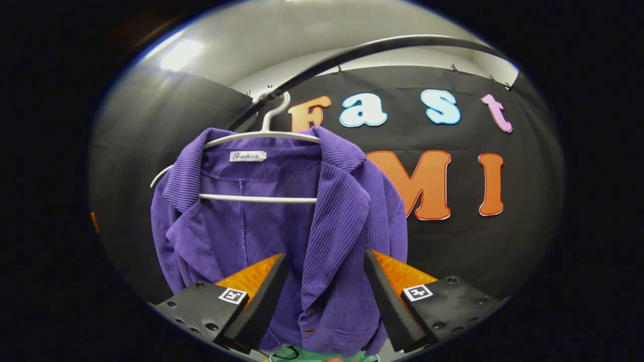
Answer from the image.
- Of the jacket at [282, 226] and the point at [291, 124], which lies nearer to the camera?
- The jacket at [282, 226]
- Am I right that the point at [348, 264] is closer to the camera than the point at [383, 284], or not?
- No
